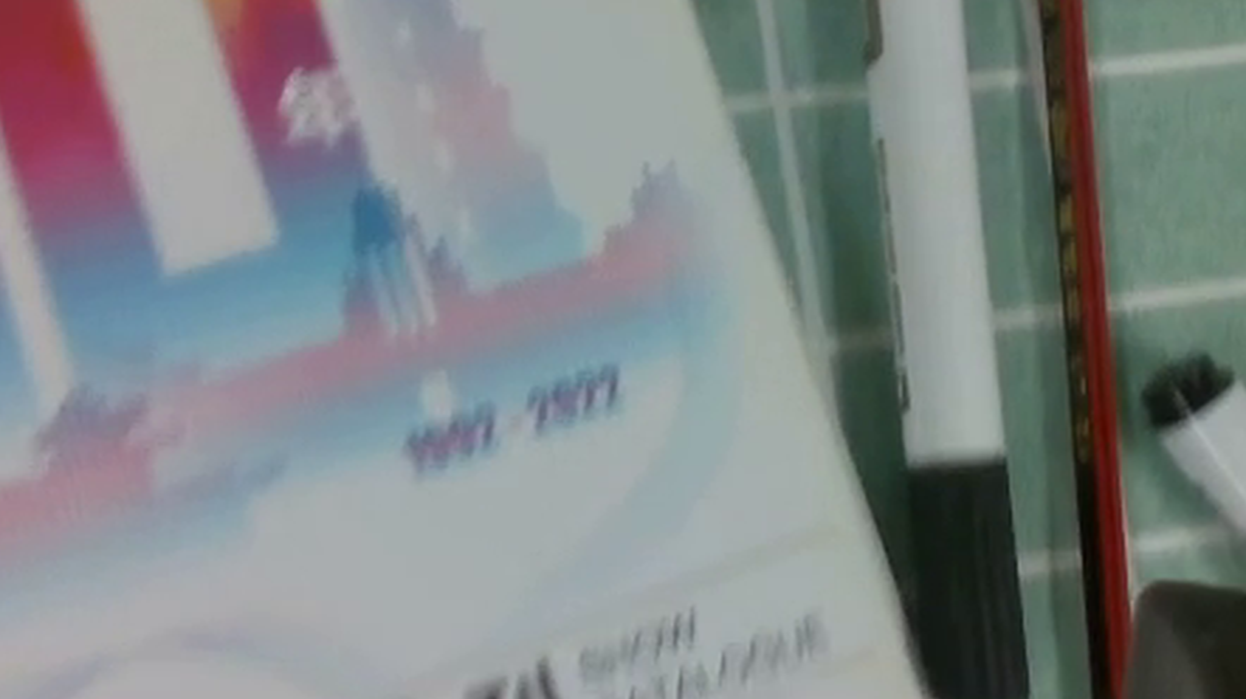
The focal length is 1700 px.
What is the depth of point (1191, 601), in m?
0.110
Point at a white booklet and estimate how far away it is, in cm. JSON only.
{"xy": [308, 567], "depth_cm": 22.6}
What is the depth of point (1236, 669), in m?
0.098
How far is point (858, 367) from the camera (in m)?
0.267
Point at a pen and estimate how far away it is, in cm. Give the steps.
Pixel: (959, 582)
Endpoints: (886, 248), (981, 239)
Span in the image = sqrt((981 - 886)**2 + (248 - 239)**2) = 95 px
Physical span ~ 1.5 cm
Depth = focal length * physical span / span in the image = 1700 * 1.5 / 95 = 26.8 cm
